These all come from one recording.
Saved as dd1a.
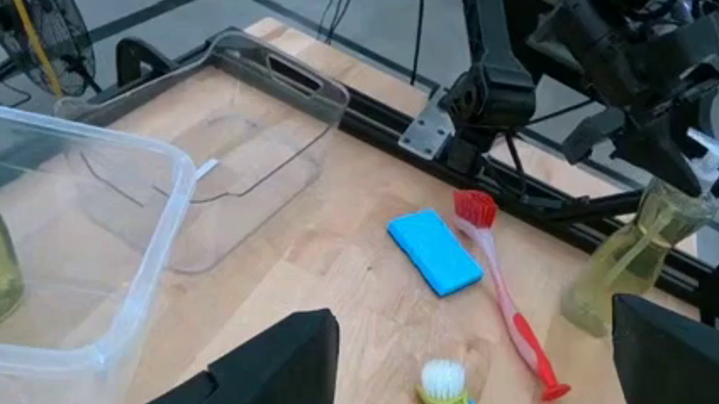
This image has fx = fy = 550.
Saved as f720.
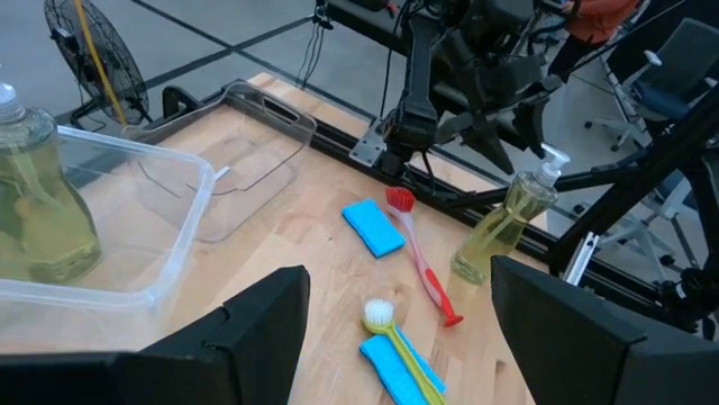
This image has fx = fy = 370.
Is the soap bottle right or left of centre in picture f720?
right
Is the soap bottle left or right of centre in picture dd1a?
right
